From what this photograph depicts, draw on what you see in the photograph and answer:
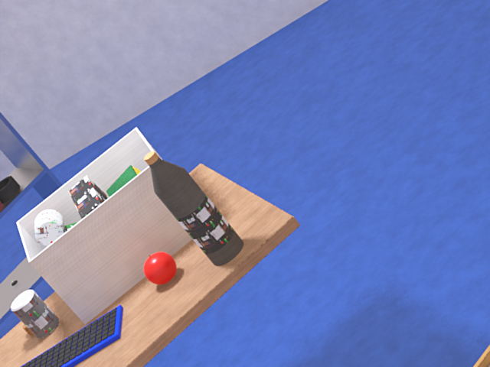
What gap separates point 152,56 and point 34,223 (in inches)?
130.82

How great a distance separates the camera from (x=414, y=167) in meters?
4.61

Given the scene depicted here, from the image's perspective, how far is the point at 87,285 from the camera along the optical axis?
3237mm

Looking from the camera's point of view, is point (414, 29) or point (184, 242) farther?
point (414, 29)

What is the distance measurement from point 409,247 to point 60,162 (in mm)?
3159

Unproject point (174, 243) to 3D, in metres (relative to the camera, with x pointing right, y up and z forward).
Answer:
(-0.175, -0.148, 3.264)

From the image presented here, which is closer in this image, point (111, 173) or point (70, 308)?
point (70, 308)

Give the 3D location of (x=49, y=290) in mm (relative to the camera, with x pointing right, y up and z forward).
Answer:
(-847, -466, 5727)

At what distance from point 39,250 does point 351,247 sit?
1.35 metres

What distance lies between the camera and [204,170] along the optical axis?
3568 mm

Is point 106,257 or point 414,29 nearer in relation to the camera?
point 106,257

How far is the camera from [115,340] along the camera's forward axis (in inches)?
121.77

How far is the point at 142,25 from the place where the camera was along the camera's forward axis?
258.04 inches

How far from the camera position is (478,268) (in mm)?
3891

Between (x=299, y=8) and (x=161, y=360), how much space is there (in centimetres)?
241.7

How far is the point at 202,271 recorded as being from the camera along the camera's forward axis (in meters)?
3.10

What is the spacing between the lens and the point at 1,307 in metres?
5.04
